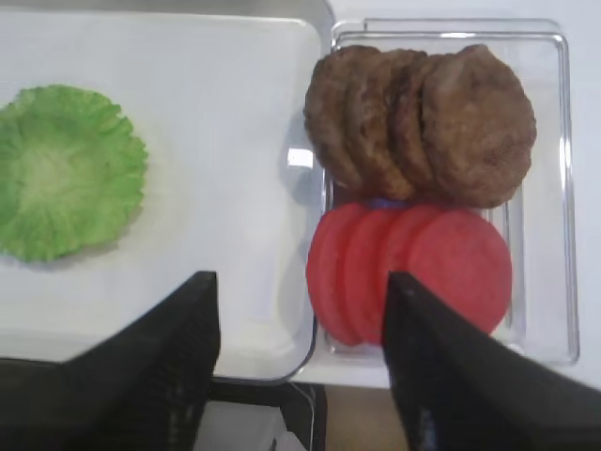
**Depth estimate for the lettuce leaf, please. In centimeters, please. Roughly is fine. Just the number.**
29

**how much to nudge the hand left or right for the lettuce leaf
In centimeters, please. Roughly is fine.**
left: 15

